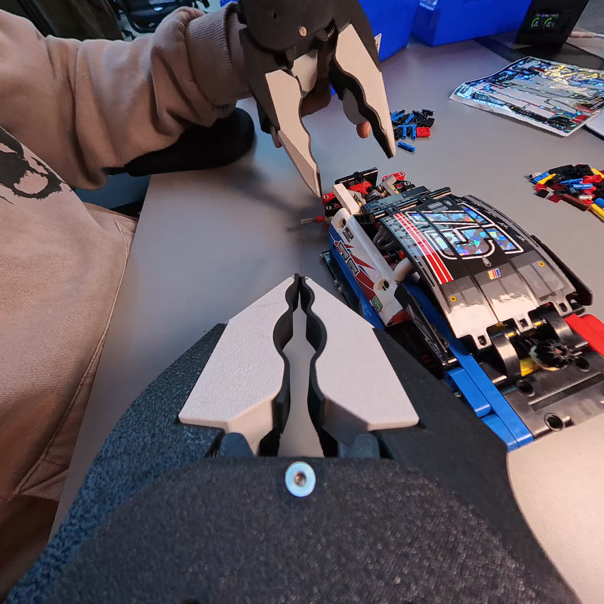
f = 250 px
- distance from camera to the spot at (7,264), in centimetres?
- 18.5 cm
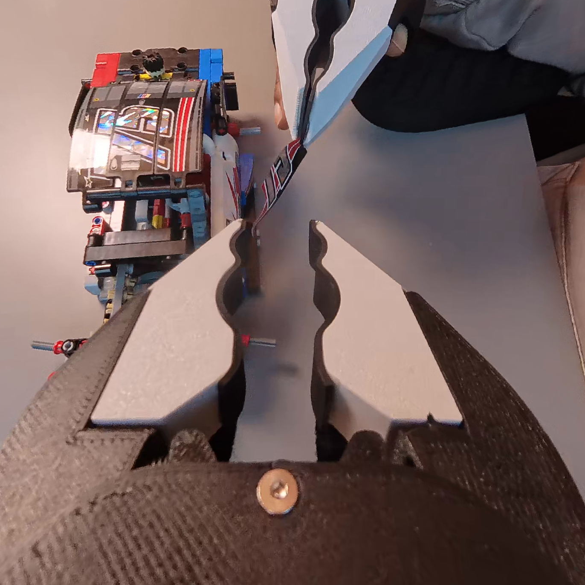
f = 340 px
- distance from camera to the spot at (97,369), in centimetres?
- 7.3 cm
